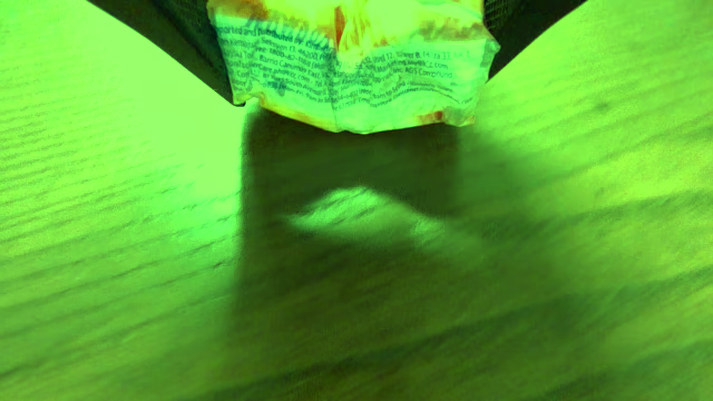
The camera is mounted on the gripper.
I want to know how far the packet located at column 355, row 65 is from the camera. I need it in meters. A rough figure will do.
0.07
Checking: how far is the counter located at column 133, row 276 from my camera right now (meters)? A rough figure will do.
0.07
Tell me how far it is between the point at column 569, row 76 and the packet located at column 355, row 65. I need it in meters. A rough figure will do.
0.08
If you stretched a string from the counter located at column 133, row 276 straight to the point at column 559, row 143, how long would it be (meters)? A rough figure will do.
0.10
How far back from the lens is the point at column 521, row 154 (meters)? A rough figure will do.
0.09
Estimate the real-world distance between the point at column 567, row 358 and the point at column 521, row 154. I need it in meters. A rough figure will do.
0.05
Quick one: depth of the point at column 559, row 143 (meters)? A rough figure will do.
0.09
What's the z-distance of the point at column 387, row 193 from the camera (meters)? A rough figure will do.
0.08
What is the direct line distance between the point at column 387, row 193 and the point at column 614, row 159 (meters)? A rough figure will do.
0.06
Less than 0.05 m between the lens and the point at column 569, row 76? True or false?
false
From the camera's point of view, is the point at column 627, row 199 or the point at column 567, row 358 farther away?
point at column 627, row 199
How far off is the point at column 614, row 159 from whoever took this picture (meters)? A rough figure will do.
0.09
